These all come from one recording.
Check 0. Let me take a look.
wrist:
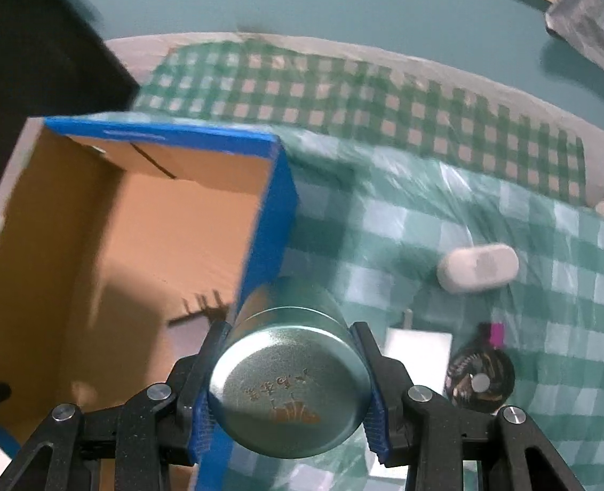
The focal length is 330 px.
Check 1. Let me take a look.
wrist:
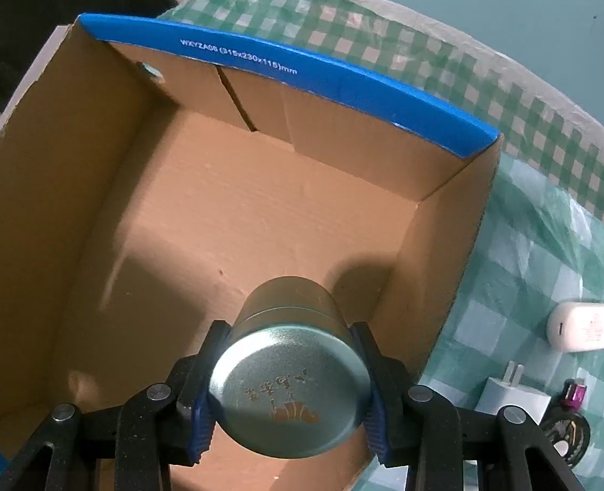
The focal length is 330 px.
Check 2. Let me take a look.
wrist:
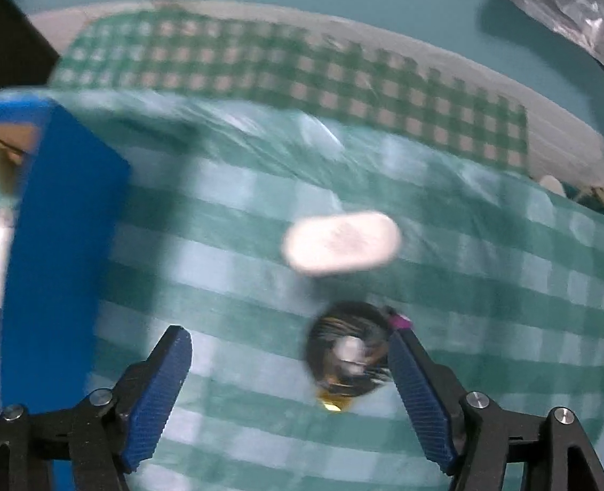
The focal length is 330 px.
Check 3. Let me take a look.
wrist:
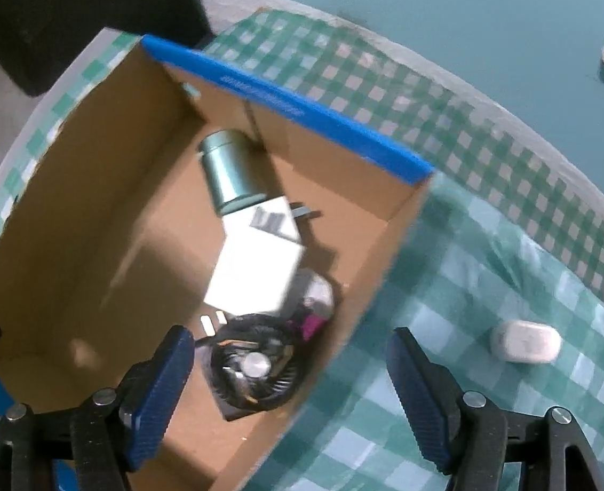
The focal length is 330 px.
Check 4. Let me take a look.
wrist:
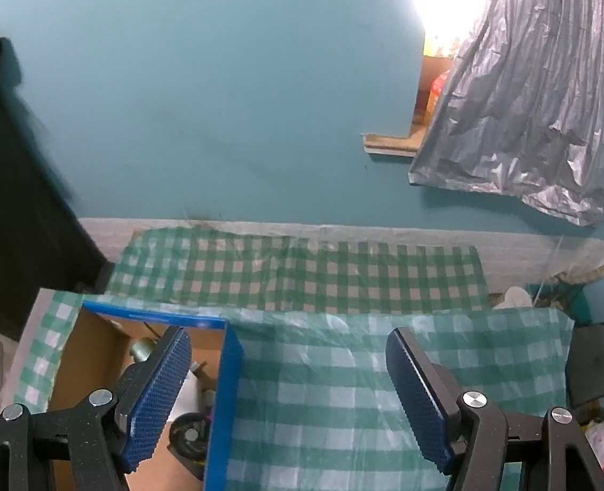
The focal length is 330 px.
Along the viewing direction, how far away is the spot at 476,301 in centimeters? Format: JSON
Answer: {"result_cm": 85}
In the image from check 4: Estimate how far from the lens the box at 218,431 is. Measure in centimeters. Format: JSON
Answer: {"result_cm": 32}
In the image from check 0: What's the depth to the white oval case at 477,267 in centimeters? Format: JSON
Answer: {"result_cm": 24}
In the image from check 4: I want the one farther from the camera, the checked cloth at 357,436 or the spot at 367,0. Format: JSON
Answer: {"result": "spot at 367,0"}
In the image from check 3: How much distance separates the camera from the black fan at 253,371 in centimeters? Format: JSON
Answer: {"result_cm": 17}
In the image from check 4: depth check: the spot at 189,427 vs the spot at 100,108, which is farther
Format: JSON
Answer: {"result": "spot at 100,108"}
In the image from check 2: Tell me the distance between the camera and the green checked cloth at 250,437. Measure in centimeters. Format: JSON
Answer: {"result_cm": 21}
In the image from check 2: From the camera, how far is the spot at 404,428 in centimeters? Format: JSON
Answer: {"result_cm": 21}
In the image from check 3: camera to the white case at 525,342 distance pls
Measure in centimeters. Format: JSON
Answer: {"result_cm": 22}
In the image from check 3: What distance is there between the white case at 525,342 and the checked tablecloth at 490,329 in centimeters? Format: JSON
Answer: {"result_cm": 4}
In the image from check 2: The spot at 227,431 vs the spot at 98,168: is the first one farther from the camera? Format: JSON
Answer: {"result": true}
